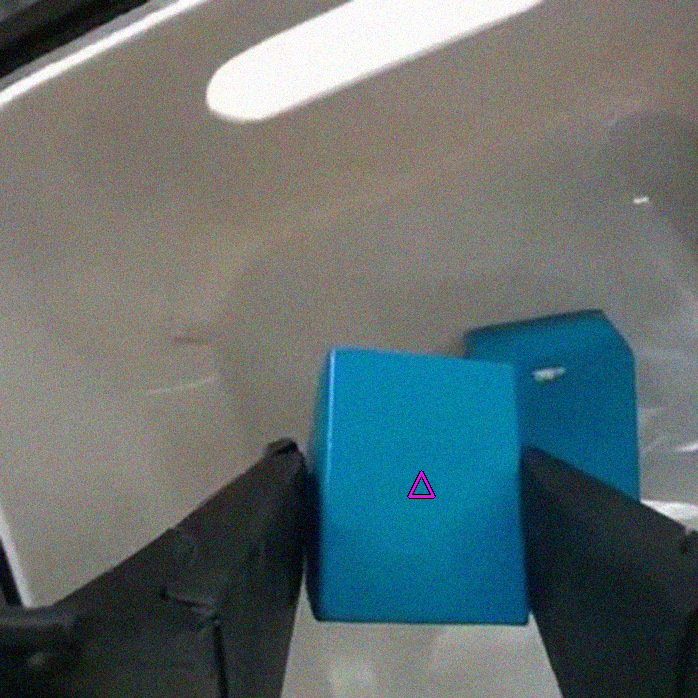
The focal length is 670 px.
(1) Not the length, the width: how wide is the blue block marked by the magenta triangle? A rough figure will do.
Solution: Maybe 1 in.
